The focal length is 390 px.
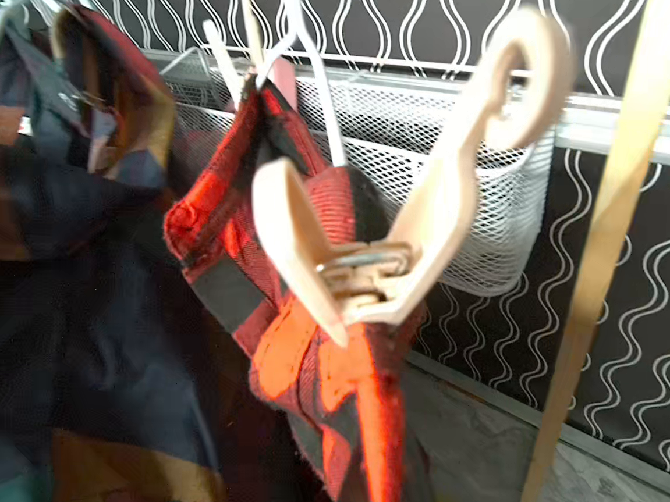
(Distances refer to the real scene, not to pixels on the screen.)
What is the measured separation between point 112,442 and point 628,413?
0.508 m

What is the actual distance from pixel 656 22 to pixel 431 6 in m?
0.290

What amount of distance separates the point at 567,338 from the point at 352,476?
11.7 cm

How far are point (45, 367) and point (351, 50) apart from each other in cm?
34.4

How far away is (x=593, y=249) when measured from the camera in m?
0.120

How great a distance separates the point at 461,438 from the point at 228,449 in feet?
1.108

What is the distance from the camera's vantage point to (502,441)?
482mm

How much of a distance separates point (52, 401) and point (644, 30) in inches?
10.45

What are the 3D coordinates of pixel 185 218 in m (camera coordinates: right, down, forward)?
(-0.071, -0.016, 0.205)

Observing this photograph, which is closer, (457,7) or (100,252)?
(100,252)

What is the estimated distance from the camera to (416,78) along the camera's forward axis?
343 mm

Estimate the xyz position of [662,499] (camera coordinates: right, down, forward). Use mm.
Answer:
(367, 260, 400)

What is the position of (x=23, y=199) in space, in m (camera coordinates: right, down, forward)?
(-0.139, -0.023, 0.199)

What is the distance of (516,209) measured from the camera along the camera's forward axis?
9.03 inches

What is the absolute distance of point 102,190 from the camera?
22.6cm

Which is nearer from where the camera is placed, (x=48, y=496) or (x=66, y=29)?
(x=48, y=496)

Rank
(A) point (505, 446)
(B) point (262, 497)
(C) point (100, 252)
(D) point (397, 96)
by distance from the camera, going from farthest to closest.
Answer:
(A) point (505, 446) > (D) point (397, 96) > (B) point (262, 497) > (C) point (100, 252)

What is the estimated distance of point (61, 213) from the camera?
21.1cm

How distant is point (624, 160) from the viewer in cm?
9.8

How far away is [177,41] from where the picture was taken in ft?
1.841

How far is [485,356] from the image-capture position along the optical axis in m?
0.530

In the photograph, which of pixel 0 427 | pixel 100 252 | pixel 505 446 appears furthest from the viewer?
pixel 505 446

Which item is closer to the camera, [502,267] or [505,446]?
[502,267]
